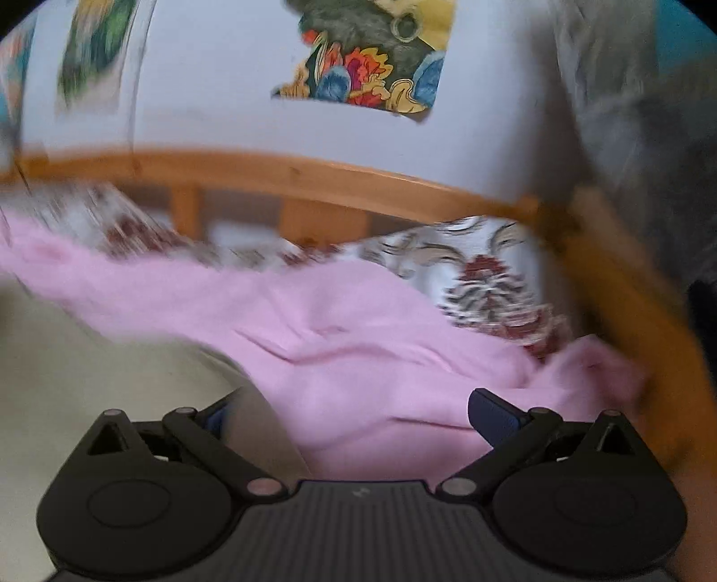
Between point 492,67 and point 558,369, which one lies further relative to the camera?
point 492,67

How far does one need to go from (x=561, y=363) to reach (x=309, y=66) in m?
0.497

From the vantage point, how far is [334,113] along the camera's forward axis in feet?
1.404

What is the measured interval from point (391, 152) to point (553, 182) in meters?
0.263

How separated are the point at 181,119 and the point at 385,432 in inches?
22.74

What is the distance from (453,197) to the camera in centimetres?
39.7

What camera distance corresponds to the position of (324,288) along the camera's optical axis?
31.6 cm

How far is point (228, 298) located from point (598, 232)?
0.445 metres

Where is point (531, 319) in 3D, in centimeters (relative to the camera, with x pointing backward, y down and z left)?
(-24.6, 1.0, -14.0)

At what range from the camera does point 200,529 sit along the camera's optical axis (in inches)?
1.53

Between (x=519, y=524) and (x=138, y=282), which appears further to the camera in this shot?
(x=138, y=282)

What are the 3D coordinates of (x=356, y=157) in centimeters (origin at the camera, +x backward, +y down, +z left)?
(-45.7, -22.5, 0.8)

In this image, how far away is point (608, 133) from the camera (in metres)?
0.169

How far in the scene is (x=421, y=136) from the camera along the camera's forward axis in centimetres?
43.2

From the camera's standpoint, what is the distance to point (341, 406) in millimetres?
211

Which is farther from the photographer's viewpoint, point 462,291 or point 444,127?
point 444,127

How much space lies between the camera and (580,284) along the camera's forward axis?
0.301 m

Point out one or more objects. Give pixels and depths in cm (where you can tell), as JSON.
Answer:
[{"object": "side rail", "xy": [636, 305], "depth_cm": 21.5}, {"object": "pink sheet", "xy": [381, 358], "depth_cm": 22.2}, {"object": "colourful poster", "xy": [371, 58], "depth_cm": 37.9}, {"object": "garment", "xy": [112, 389]}]
